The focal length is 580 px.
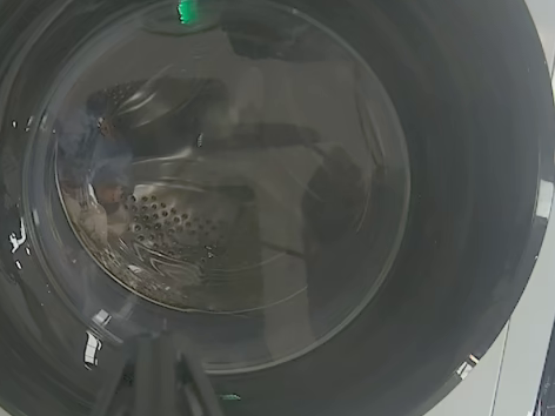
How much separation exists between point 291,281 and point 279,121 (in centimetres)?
12.8

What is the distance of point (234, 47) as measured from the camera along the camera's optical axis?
401 mm

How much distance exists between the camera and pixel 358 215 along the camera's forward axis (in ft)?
1.488

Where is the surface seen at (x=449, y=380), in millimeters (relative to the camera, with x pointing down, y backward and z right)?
(128, -445, 125)

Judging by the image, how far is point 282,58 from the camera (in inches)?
16.07

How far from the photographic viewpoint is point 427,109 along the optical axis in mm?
412

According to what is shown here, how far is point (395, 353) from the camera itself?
17.80 inches

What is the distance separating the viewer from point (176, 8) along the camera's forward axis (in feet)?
1.252

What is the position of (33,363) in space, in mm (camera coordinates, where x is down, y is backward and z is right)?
(126, -433, -196)

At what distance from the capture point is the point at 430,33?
1.269 feet

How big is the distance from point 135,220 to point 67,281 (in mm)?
76

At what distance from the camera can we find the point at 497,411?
526 millimetres

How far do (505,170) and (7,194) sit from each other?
1.147ft

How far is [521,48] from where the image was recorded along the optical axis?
39.1cm

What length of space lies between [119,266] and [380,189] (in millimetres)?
211

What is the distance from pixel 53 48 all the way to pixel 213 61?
0.109 m

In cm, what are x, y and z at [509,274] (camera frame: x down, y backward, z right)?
(4.8, -43.4, 16.0)

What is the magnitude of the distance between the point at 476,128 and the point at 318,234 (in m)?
0.132
